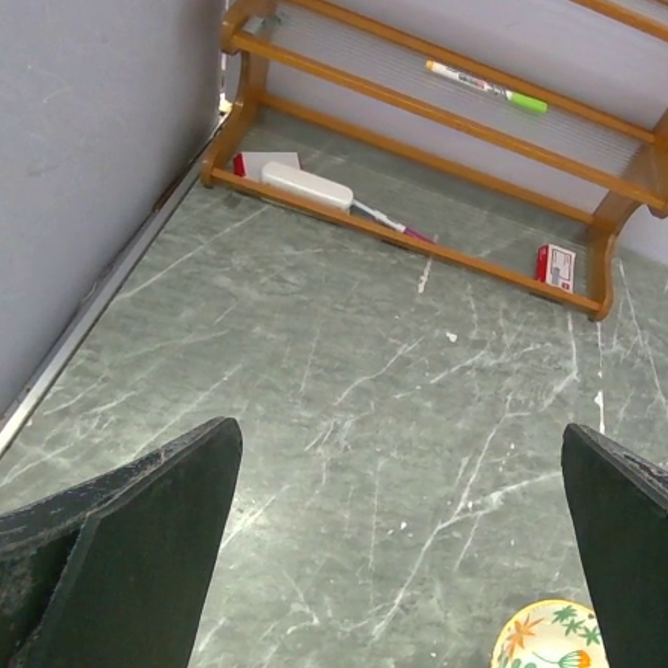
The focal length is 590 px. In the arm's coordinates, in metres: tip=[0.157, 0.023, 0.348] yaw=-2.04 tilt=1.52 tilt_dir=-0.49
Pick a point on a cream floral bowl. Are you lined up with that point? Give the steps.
Cream floral bowl: at (548, 665)
Where the gripper would land, going straight down: (261, 665)
Error right in the picture ≈ 0.216 m
Error up in the picture ≈ 0.011 m
Picture right, in the arm's axes = (cos(yaw), sin(yaw)) = (cos(-2.04), sin(-2.04)) = (-0.452, -0.892)
Picture up, in the arm's axes = (-sin(yaw), cos(yaw)) = (0.892, -0.452)
Move = error right × picture right + error up × picture up = 0.216 × (-0.452, -0.892) + 0.011 × (0.892, -0.452) = (-0.088, -0.198) m
Goal = tip + move = (0.157, 0.023) + (-0.088, -0.198) = (0.069, -0.175) m
Length of the move = √((-0.088)² + (-0.198)²) = 0.217 m
Lined up (within 0.02 m)? 0.217 ≥ 0.02, so no
